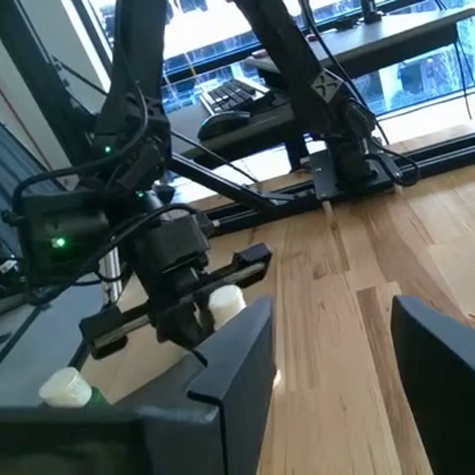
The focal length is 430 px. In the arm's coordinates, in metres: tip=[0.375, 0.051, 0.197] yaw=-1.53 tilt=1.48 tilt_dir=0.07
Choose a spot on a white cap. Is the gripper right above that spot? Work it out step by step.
White cap: pixel (219, 308)
Spot straight below the gripper: below the picture
Error right in the picture ≈ -0.123 m
Error up in the picture ≈ 0.215 m
Picture right, in the arm's axes = (cos(yaw), sin(yaw)) = (cos(-1.53), sin(-1.53)) = (0.041, -0.999)
Picture up, in the arm's axes = (-sin(yaw), cos(yaw)) = (0.999, 0.041)
Move = error right * picture right + error up * picture up = -0.123 * (0.041, -0.999) + 0.215 * (0.999, 0.041) = (0.210, 0.132) m
Goal = tip + move = (0.375, 0.051) + (0.210, 0.132) = (0.585, 0.183) m
Distance to move = sqrt(0.210^2 + 0.132^2) = 0.248 m
Lined up (within 0.02 m)? 0.248 >= 0.02, so no
